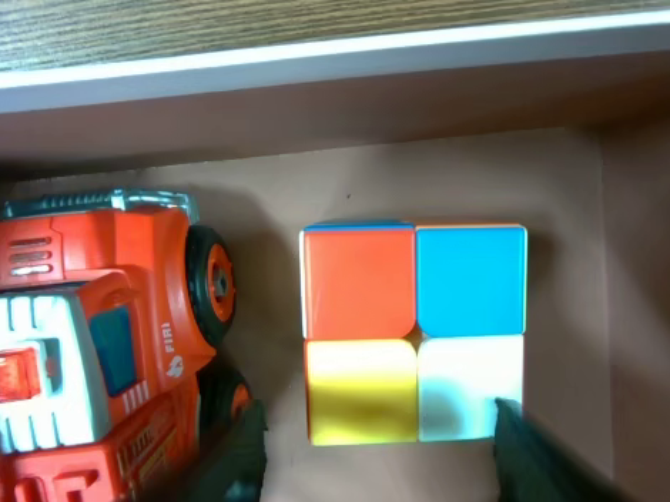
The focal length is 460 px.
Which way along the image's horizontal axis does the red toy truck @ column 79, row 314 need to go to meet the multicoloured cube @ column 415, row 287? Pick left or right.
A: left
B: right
B: right
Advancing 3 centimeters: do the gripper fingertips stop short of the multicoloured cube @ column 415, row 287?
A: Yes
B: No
B: No
